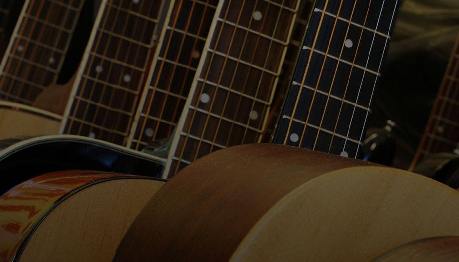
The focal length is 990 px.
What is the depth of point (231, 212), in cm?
39.1
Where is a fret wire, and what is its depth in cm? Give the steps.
Location: (322, 129)
Opposite edges: (282, 115), (362, 144)
Apparent size = sqrt((362 - 282)**2 + (144 - 115)**2) = 85 px
Physical size ~ 5.2 cm
Distance from the camera = focal length * physical size / apparent size = 990 * 5.2 / 85 = 60.6 cm
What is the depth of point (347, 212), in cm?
38.2
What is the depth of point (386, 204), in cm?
38.4
